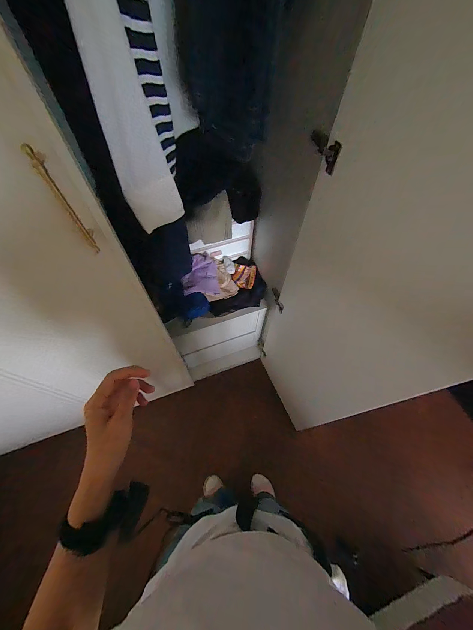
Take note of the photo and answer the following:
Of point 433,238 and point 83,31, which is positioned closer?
point 83,31

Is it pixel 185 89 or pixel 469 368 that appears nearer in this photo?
pixel 469 368

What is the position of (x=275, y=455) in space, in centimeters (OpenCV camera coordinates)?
(22.0, 82.5, 139.0)

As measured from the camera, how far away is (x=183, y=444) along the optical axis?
131.6 centimetres

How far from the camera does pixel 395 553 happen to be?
875mm

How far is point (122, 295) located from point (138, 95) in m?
0.435

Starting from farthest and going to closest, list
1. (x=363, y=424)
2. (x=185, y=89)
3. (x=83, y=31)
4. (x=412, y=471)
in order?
(x=363, y=424) > (x=412, y=471) > (x=185, y=89) > (x=83, y=31)

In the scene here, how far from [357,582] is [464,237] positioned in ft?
4.306

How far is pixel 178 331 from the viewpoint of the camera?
1146 mm

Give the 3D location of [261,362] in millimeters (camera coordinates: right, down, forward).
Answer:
(160, 316, 1578)

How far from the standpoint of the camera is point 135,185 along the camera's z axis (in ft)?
1.553

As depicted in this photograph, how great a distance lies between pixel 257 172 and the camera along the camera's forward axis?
87.7cm

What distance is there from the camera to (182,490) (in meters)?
1.228

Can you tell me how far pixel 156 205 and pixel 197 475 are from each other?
134.7 cm

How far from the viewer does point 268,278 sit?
112.9 centimetres

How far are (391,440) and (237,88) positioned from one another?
134.7 centimetres

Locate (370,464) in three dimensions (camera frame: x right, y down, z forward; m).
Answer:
(0.592, 0.670, 1.069)

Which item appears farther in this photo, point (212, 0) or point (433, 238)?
point (212, 0)

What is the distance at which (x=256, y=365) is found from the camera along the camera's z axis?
1.585m

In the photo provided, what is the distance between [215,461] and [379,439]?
0.845 m

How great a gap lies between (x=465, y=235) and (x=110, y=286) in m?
0.744

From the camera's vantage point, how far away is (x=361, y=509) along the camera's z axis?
3.417ft

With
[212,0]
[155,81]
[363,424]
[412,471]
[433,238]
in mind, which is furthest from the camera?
[363,424]
